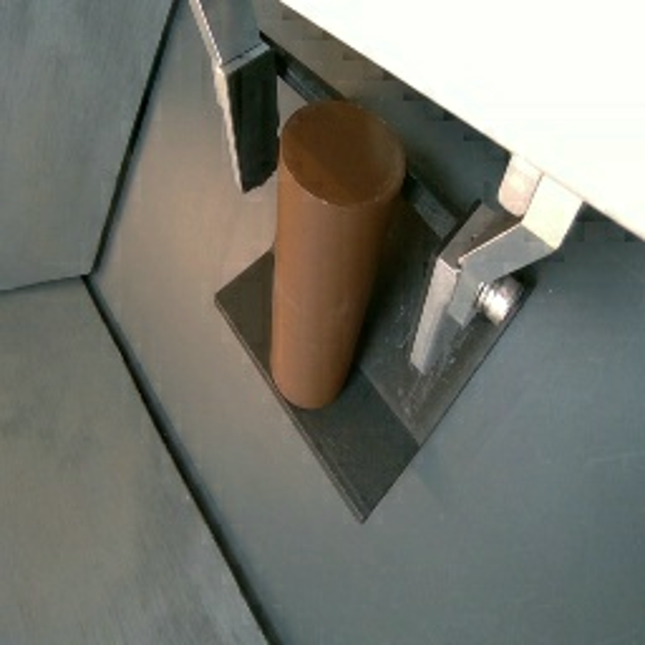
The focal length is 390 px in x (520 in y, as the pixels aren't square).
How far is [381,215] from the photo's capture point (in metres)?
0.120

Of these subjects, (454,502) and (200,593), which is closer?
(454,502)

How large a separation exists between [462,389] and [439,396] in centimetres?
1.1

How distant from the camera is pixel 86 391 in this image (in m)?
0.315

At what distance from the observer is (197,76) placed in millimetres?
268

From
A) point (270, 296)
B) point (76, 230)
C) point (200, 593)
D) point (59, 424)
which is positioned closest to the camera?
point (270, 296)

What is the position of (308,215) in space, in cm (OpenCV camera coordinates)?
(-0.2, -2.4, 11.8)

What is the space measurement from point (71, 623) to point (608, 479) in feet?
1.024

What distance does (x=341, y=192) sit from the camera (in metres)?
0.115

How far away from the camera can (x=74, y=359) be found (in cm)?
32.6

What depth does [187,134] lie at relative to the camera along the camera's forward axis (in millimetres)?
278

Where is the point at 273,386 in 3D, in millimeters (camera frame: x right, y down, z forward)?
(-21, 25, 202)

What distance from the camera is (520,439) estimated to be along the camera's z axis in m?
0.175

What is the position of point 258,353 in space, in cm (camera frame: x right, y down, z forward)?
(-3.0, 1.2, 20.7)

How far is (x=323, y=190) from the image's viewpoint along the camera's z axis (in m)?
0.114

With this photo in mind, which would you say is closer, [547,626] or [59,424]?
[547,626]

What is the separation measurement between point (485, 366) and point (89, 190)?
31.0cm

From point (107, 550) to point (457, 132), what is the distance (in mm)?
295

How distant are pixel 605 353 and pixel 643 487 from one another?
41mm

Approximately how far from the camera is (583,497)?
16.3 cm

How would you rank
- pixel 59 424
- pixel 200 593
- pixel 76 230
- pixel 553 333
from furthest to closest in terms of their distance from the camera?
pixel 76 230, pixel 59 424, pixel 200 593, pixel 553 333

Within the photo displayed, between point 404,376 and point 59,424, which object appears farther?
point 59,424

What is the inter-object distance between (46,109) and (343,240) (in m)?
0.288
